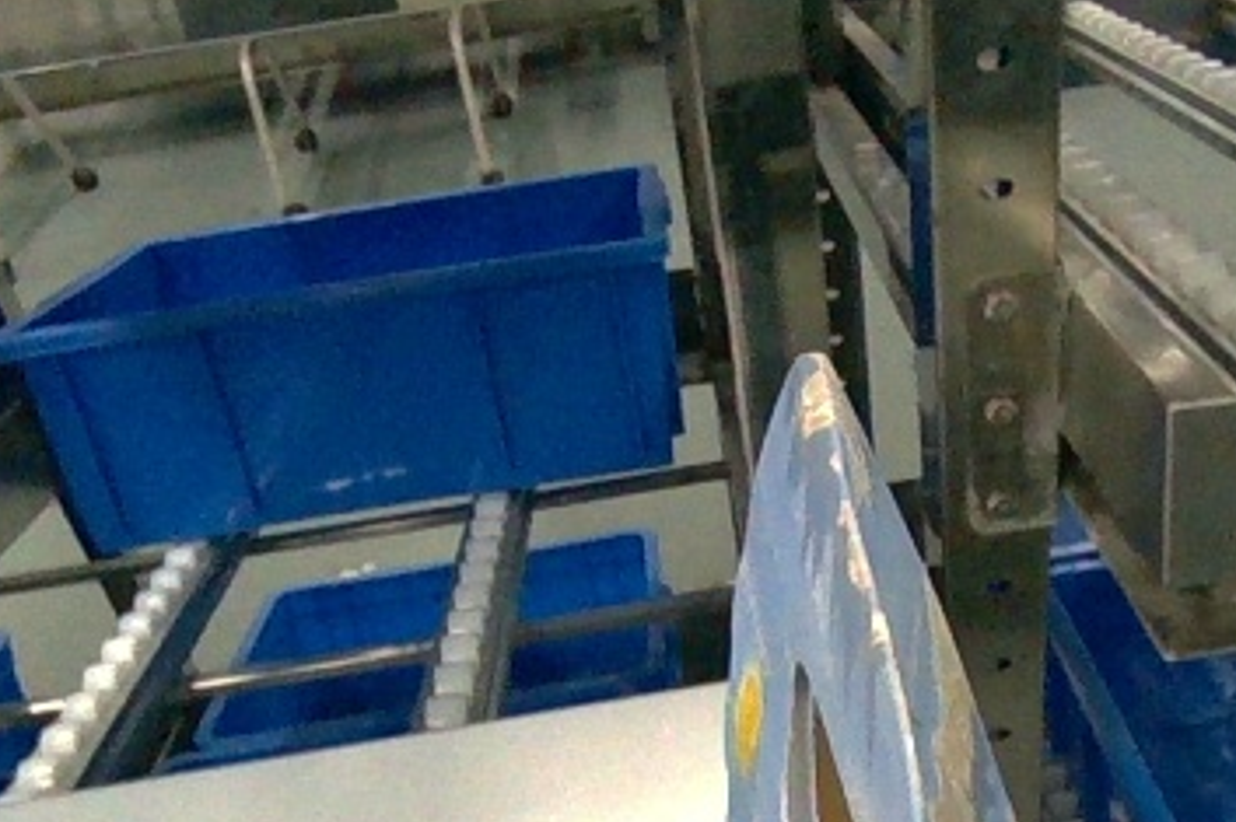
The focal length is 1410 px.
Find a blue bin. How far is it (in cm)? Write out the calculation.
Position in the image: (446, 344)
Endpoints: (39, 410), (669, 312)
Size in the image = √((669 - 39)² + (410 - 312)²) = 638 px
Actual size ≈ 45.6 cm
Distance from the camera = focal length · actual size / size in the image = 1410 · 45.6 / 638 = 100.8 cm
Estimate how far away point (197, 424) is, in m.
1.014
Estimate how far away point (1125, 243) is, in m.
0.712
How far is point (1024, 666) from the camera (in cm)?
70.6
